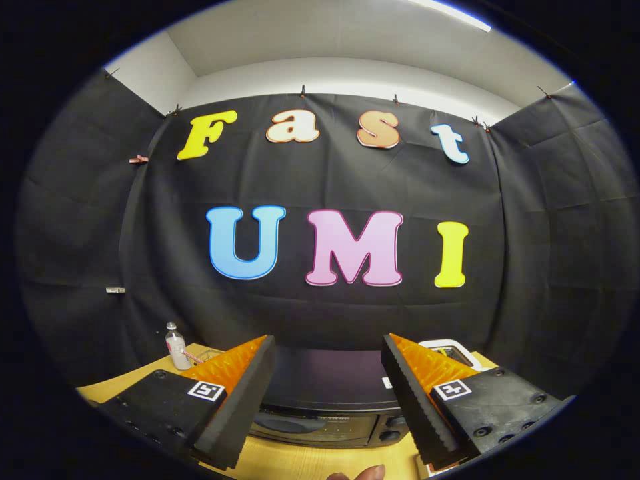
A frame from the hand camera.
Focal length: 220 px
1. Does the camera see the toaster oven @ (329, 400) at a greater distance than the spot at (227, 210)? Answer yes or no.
no
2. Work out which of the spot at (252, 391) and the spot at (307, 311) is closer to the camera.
the spot at (252, 391)
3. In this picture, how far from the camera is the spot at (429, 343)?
46 centimetres
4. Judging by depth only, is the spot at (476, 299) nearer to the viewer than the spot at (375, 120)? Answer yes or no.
yes
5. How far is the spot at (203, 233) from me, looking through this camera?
79 centimetres
